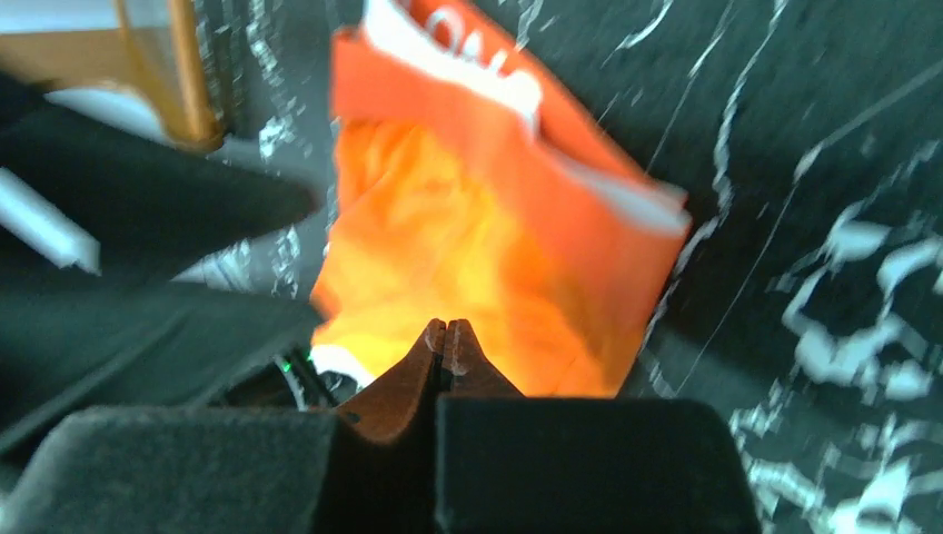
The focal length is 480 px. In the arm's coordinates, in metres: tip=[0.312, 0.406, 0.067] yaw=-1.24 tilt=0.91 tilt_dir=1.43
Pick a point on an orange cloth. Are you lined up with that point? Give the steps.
Orange cloth: at (479, 236)
Going straight down, the gripper lands at: (523, 290)
Error right in the image ≈ -0.024 m
Error up in the image ≈ 0.013 m
Image right, in the arm's axes = (cos(yaw), sin(yaw)) = (cos(-1.24), sin(-1.24)) = (0.325, -0.946)
Image up, in the arm's axes = (-sin(yaw), cos(yaw)) = (0.946, 0.325)
Move = error right * image right + error up * image up = -0.024 * (0.325, -0.946) + 0.013 * (0.946, 0.325) = (0.004, 0.027) m
Goal = tip + move = (0.312, 0.406) + (0.004, 0.027) = (0.316, 0.433) m
Length of the move = sqrt(0.004^2 + 0.027^2) = 0.027 m
Lined up (within 0.02 m)? 0.027 >= 0.02, so no
